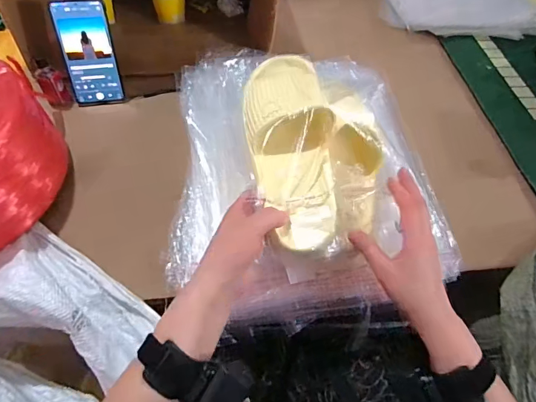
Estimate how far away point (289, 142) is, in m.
0.41
